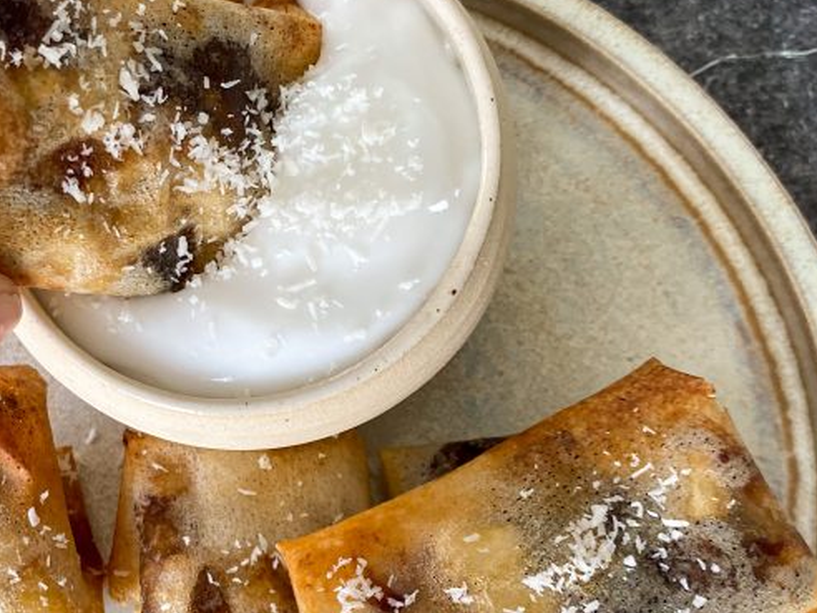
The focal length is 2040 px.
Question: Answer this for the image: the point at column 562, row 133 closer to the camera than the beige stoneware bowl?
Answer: No.

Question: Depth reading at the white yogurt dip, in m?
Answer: 0.338 meters.

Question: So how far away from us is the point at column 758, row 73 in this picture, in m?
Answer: 0.430 meters.

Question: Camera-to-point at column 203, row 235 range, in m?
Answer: 0.339 meters.

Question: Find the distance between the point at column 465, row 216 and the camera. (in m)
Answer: 0.339 meters.

